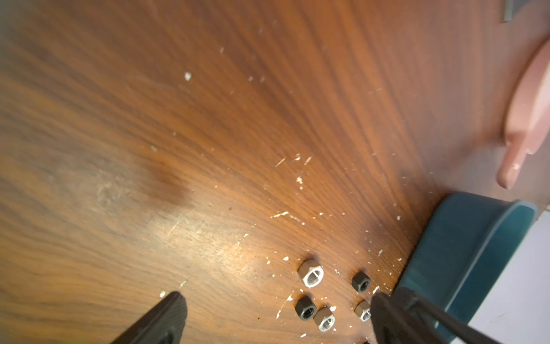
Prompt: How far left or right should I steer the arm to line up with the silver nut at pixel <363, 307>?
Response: 129 mm right

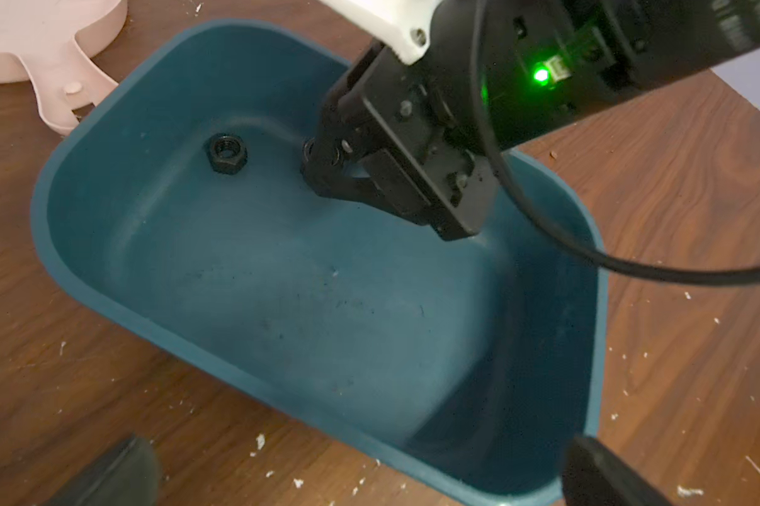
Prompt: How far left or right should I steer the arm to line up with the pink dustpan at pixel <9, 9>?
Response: 225 mm left

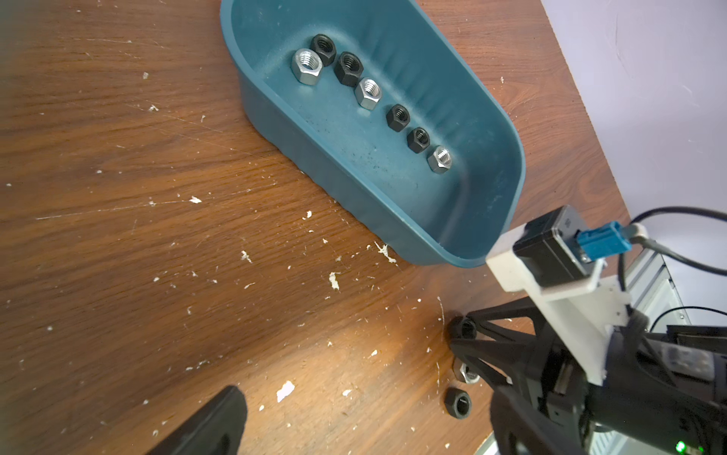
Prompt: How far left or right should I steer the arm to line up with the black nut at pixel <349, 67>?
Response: 14 mm left

